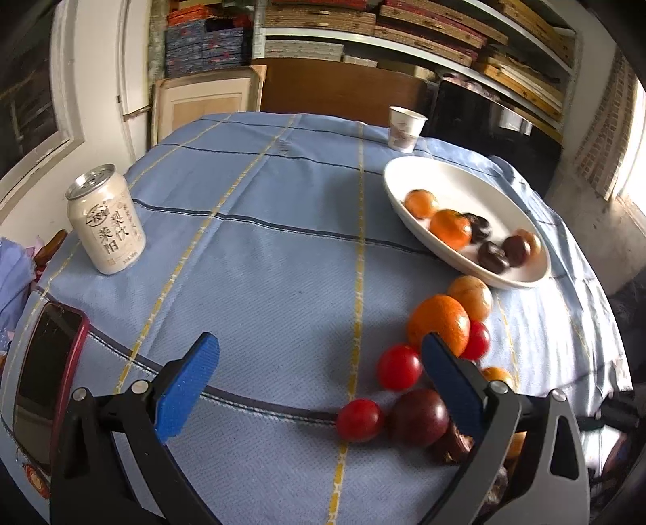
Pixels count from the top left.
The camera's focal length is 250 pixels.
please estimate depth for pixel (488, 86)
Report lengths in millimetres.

The camera is 889 millimetres from pixel (488, 86).

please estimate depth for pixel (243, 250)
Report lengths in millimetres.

The camera is 217 millimetres from pixel (243, 250).

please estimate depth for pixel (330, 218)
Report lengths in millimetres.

The camera is 260 millimetres from pixel (330, 218).

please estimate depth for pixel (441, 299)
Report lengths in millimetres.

The camera is 151 millimetres from pixel (441, 299).

